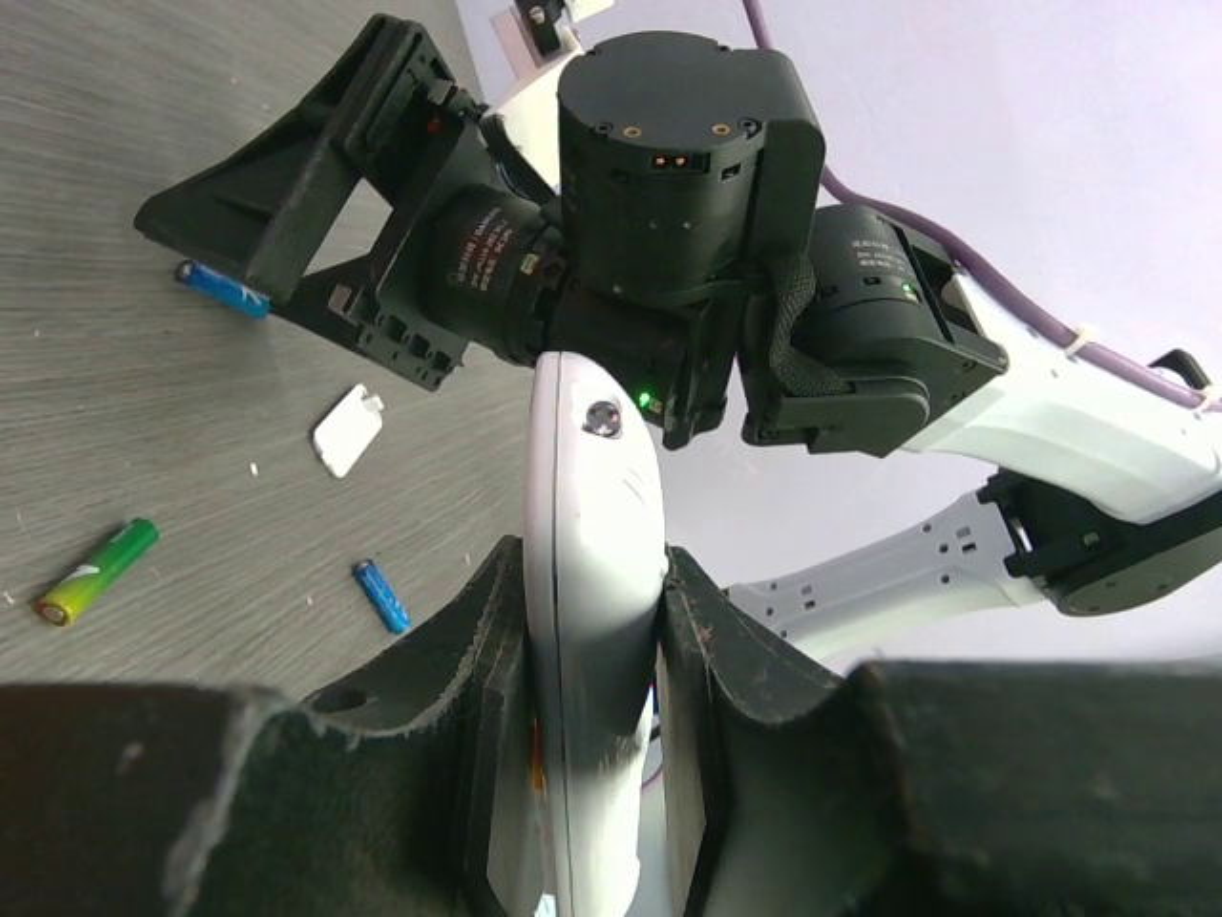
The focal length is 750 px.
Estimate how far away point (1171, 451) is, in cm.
32.4
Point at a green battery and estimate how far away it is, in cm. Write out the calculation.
Position in the image: (83, 587)
Edges: (47, 620), (150, 521)
Size in pixels = √((150 - 47)² + (620 - 521)²) = 143 px
Real size ≈ 4.3 cm
Depth = focal length × real size / size in pixels = 750 × 4.3 / 143 = 22.6 cm
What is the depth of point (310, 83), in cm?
44.0
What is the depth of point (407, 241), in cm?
25.5
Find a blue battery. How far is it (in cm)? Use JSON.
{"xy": [392, 612], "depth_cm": 37.4}
